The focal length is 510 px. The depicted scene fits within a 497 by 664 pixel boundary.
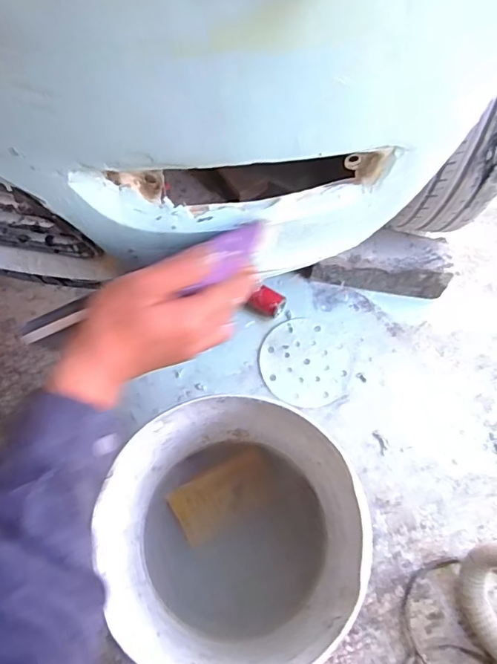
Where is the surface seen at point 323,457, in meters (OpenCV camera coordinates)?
(0.082, 0.137, 0.555)

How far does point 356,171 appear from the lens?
45.0 centimetres

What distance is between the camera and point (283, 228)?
461mm

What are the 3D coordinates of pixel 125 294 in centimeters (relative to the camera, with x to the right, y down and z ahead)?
(-9.5, -2.9, 39.5)

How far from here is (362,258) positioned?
788mm

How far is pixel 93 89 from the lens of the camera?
1.061 ft

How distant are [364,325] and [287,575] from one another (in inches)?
15.55

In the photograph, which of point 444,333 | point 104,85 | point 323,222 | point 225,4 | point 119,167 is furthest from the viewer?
point 444,333

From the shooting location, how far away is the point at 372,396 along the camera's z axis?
0.780 meters

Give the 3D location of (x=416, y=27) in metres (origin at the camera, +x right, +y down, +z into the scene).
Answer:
(0.109, -0.197, 0.331)

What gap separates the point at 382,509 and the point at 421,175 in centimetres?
47.0

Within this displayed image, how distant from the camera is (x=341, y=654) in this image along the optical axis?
0.658 metres

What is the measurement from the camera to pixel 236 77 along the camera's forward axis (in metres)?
0.322

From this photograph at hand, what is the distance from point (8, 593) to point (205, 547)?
0.363 m

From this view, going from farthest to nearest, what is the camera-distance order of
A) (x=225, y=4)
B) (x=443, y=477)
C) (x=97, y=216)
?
1. (x=443, y=477)
2. (x=97, y=216)
3. (x=225, y=4)

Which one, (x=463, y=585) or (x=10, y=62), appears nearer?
(x=10, y=62)

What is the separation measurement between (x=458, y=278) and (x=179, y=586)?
0.641 meters

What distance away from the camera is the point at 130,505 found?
0.575 meters

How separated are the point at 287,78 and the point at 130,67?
0.098m

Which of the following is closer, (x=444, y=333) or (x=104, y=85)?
(x=104, y=85)

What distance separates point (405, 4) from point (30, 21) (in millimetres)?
222

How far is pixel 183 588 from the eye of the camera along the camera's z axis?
24.41 inches
